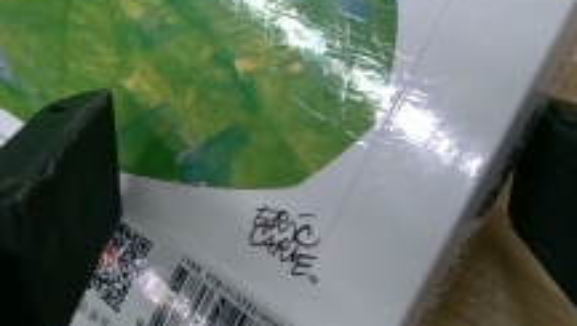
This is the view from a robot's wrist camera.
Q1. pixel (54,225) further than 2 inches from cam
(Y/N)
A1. Y

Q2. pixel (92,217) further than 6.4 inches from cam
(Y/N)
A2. N

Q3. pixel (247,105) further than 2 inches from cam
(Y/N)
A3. Y

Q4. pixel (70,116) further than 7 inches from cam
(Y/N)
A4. N

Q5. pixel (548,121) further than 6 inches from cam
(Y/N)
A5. N

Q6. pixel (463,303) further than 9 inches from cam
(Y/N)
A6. N

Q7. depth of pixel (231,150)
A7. 4 inches

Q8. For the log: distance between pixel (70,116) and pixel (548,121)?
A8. 3 inches

